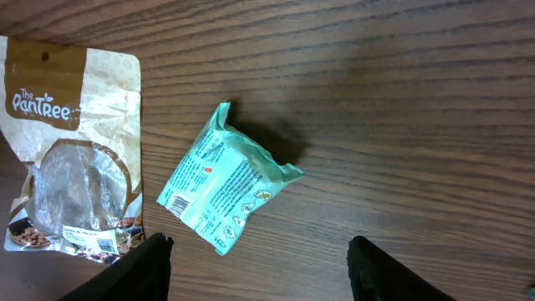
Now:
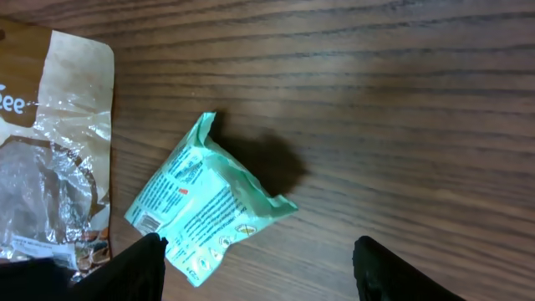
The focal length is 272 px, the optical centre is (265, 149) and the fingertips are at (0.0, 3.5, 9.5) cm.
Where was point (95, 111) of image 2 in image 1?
[127, 112]
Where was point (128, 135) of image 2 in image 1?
[155, 130]
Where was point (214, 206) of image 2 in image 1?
[235, 178]
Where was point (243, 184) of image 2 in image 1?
[258, 157]
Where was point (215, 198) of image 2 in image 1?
[235, 172]
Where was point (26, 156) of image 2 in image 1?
[72, 156]
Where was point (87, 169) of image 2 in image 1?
[122, 163]
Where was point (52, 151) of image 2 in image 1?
[93, 150]
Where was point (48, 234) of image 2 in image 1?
[93, 222]
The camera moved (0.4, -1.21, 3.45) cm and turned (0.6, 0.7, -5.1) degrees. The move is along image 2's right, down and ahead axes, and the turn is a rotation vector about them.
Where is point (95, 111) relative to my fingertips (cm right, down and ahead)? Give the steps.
In image 1: (127, 112)
Lens distortion: small
Corrected for the turn = (127, 112) rotated by (-0.6, -0.7, 5.1) degrees = (127, 102)
Disparity in x = 127 - 95 = 32 px
Pixels from centre = 127 - 265 = -138 px
Depth = (focal length * move right - pixels from centre * move ahead) / disparity = (272 * 0.4 - (-138) * 3.45) / 32 = (108.8 - (-476.1)) / 32 = 584.9 / 32 = 18.3 cm
Right of the camera = (x - centre x) * depth / focal length = (95 - 265) * 18.3 / 272 = -11.4 cm
Down from the camera = (y - centre y) * depth / focal length = (111 - 149) * 18.3 / 272 = -2.6 cm
From the fingertips = (right, down, depth) - fingertips = (-11.4, -2.6, 18.3) - (0.0, 3.5, 9.5) = (-11.4, -6.1, 8.8) cm
Between the fingers? no
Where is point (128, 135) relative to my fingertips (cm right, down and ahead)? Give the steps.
In image 1: (155, 130)
Lens distortion: small
Corrected for the turn = (155, 130) rotated by (-0.6, -0.7, 5.1) degrees = (153, 123)
Disparity in x = 153 - 128 = 25 px
Pixels from centre = 153 - 265 = -112 px
Depth = (focal length * move right - pixels from centre * move ahead) / disparity = (272 * 0.4 - (-112) * 3.45) / 25 = (108.8 - (-386.4)) / 25 = 495.2 / 25 = 19.8 cm
Right of the camera = (x - centre x) * depth / focal length = (128 - 265) * 19.8 / 272 = -10.0 cm
Down from the camera = (y - centre y) * depth / focal length = (135 - 149) * 19.8 / 272 = -1.0 cm
From the fingertips = (right, down, depth) - fingertips = (-10.0, -1.0, 19.8) - (0.0, 3.5, 9.5) = (-10.0, -4.5, 10.3) cm
Between the fingers? no
